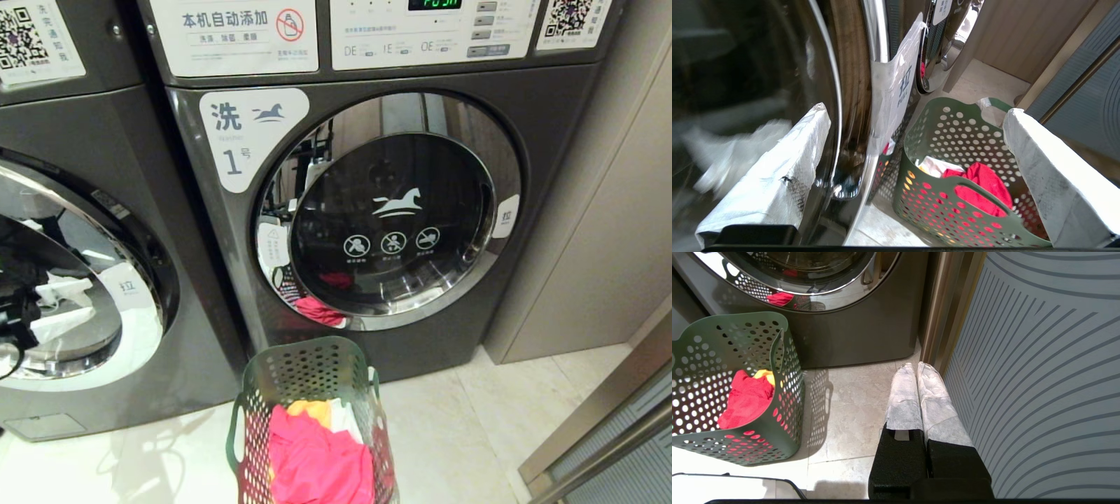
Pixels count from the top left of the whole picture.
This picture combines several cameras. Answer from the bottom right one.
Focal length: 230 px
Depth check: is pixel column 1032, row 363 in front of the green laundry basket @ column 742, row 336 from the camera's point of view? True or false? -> true
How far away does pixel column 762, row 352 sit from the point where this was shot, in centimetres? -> 75.9cm
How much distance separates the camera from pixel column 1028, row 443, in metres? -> 0.243m
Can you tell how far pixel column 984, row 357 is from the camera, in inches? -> 12.2in
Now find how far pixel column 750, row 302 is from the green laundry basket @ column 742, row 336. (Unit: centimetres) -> 12.2cm
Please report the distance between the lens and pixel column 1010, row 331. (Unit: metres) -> 0.249m
